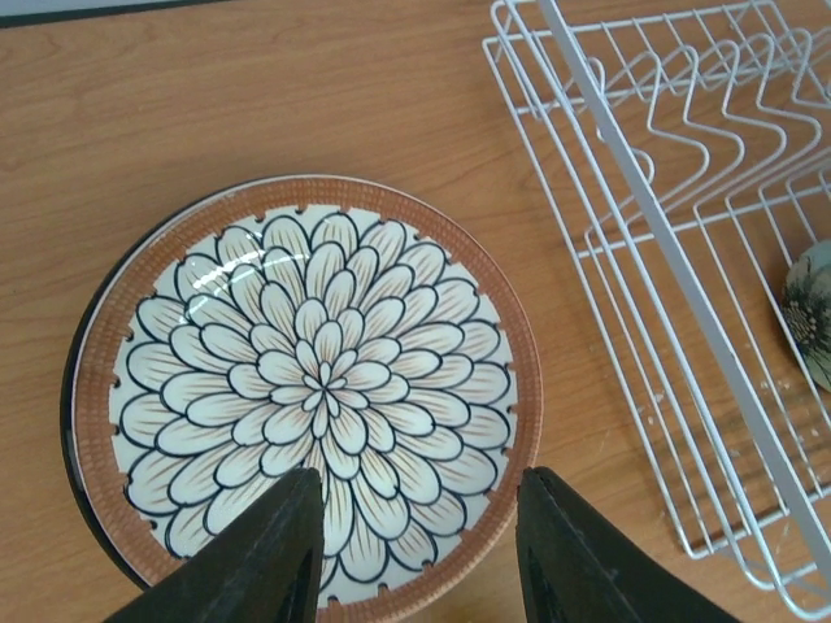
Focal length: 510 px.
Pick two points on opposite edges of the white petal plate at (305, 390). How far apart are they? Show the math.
True span: about 21.0 cm
Edge pixels: (71, 345), (539, 442)
Span in the image = sqrt((539 - 71)^2 + (442 - 345)^2) = 478 px
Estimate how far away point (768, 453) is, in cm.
20.4
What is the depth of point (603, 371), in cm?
32.5
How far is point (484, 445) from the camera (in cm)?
24.9
